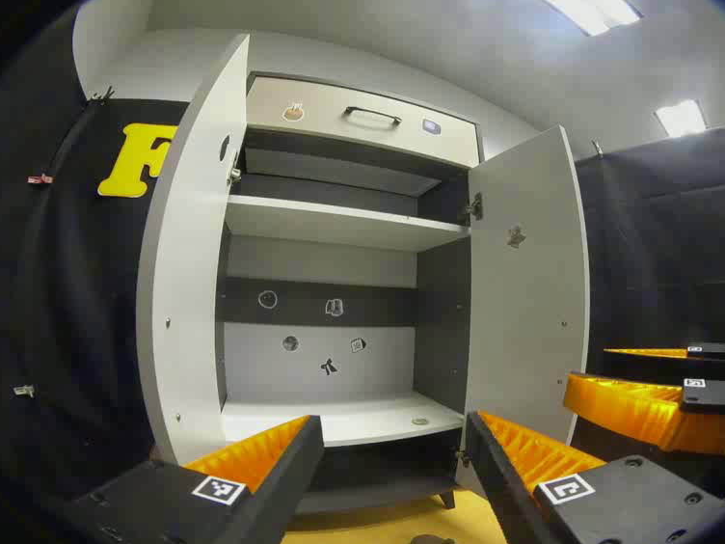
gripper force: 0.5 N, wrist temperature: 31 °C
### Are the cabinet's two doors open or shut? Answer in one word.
Open

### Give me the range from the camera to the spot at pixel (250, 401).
66.0 cm

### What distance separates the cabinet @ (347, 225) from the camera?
62.9 cm

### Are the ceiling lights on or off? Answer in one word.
On

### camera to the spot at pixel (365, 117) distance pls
57.8 cm

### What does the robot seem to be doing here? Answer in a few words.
Approaching a cabinet

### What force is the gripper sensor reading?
The gripper force reading is 0.5 N.

